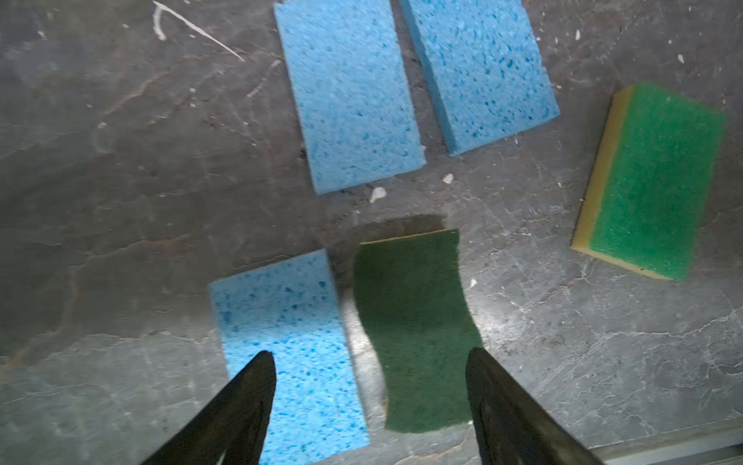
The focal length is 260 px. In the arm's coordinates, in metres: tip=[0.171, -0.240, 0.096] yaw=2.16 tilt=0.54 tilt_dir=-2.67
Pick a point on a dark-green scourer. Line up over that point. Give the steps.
Dark-green scourer: pixel (414, 322)
Spot straight below the gripper: (360, 317)
Offset right in the image ≈ 0.032 m
Offset up in the image ≈ -0.002 m
Image right, in the arm's axes = (cos(yaw), sin(yaw)) = (cos(2.16), sin(2.16)) = (-0.556, 0.831)
Image up, in the arm's axes = (-sin(yaw), cos(yaw)) = (-0.831, -0.556)
Move = offset right × image right + offset up × image up = 0.032 × (-0.556, 0.831) + (-0.002) × (-0.831, -0.556) = (-0.016, 0.028) m
Target = tip + move = (0.171, -0.240) + (-0.016, 0.028) = (0.155, -0.212) m
Length of the move = √((-0.016)² + 0.028²) = 0.032 m
Lined up to begin with (within 0.02 m)? 0.032 ≥ 0.02, so no
